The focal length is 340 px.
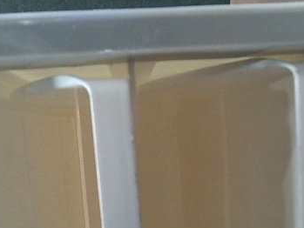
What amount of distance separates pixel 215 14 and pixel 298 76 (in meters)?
0.035

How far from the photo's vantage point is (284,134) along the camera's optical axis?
0.394 ft

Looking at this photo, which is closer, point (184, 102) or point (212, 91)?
point (212, 91)

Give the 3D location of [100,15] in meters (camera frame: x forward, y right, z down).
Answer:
(0.097, -0.014, -0.027)

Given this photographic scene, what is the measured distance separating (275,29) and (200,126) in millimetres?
132

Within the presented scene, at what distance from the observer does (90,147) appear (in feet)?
0.999

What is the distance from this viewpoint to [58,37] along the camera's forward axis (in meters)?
0.097

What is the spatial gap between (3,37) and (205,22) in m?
0.057

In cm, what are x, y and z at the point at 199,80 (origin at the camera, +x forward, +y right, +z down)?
(14.6, 2.0, -1.4)

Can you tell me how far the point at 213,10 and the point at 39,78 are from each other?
64mm

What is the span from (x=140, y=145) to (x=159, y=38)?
171mm

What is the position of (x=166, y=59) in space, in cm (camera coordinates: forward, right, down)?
(10.9, 0.5, -1.7)

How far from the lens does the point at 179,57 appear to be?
0.347 ft

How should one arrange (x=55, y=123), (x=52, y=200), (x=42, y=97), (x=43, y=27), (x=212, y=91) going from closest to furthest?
(x=43, y=27)
(x=42, y=97)
(x=212, y=91)
(x=52, y=200)
(x=55, y=123)

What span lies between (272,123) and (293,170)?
0.072ft

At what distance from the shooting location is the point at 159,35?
99 mm

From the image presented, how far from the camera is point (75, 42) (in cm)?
9.7

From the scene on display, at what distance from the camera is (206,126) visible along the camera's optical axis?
22.1 centimetres

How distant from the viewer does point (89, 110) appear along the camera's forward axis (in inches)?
4.20

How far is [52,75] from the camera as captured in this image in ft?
0.357

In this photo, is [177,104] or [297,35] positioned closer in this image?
[297,35]

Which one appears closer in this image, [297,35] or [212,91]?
[297,35]

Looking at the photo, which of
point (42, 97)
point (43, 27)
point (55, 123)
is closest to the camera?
point (43, 27)
